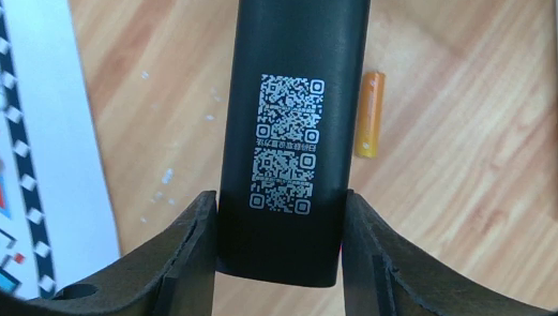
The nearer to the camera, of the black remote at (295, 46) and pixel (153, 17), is the black remote at (295, 46).
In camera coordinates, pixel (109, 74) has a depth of 9.5 in.
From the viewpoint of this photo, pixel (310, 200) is 5.2 in away.
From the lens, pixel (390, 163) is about 9.4 in away.
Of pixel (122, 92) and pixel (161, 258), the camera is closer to pixel (161, 258).
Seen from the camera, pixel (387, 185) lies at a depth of 9.4 in.
